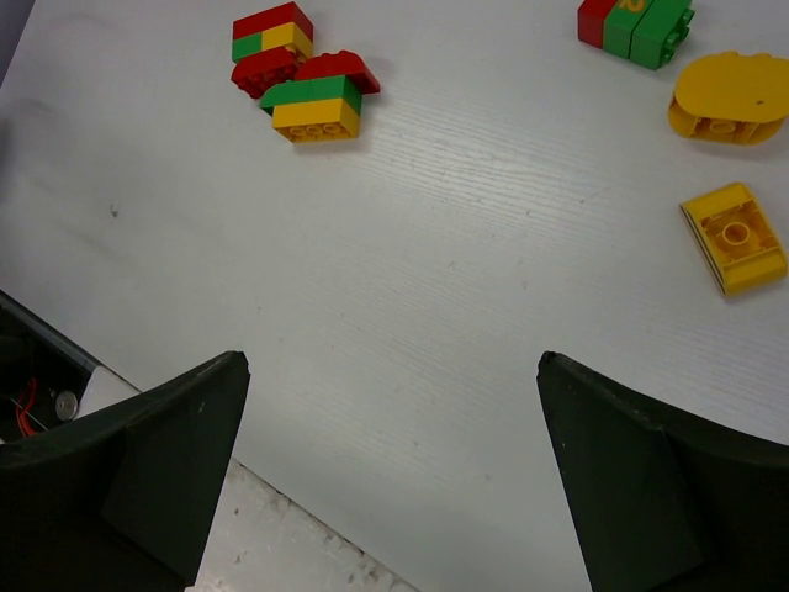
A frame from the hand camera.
(1) Is a leftward move in the image the correct choice for getting from the yellow brick at pixel 286,36 to the yellow oval lego at pixel 730,95?
A) no
B) yes
Solution: A
(2) After a left-right flip of the picture, where would the yellow oval lego at pixel 730,95 sit relative to the yellow brick at pixel 286,36: right or left?
A) right
B) left
Solution: B
(3) Someone ordered these by distance from the lens, farthest first: the yellow brick at pixel 286,36, then the yellow oval lego at pixel 730,95. Is that correct or wrong?
A) correct
B) wrong
Solution: A
